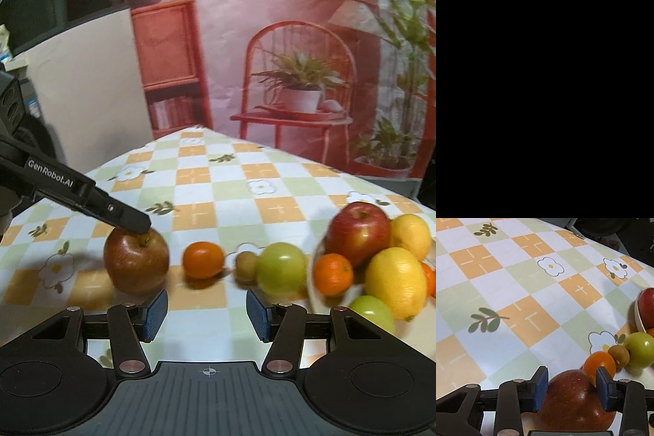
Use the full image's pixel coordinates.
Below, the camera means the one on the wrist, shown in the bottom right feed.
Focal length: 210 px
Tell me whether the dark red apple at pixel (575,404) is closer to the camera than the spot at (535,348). Yes.
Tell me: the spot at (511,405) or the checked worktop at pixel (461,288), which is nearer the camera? spot at (511,405)
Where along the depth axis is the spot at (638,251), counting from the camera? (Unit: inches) 47.1
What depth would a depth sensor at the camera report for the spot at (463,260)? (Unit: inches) 10.0
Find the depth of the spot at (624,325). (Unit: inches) 12.1
